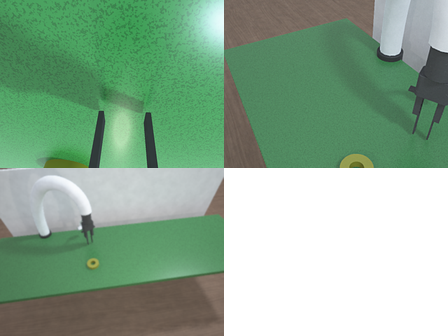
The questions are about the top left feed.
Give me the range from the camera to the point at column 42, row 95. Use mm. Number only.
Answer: 116
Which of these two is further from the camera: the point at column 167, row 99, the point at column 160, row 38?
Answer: point at column 167, row 99
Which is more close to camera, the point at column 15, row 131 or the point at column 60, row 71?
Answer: point at column 60, row 71
